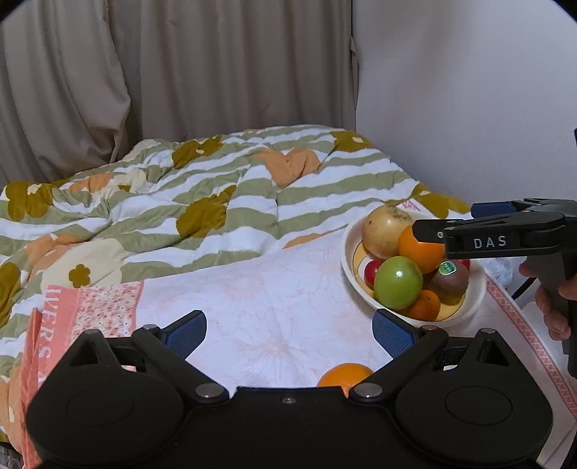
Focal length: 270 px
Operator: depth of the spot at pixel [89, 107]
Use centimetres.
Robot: Approximately 78.8 centimetres.
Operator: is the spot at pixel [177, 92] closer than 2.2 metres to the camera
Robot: Yes.
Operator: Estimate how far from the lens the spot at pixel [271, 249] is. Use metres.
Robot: Approximately 0.616 metres.
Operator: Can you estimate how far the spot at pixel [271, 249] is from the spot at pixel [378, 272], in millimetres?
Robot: Approximately 373 millimetres.
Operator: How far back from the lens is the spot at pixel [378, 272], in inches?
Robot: Approximately 10.5 inches.
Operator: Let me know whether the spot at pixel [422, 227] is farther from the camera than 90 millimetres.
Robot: Yes.
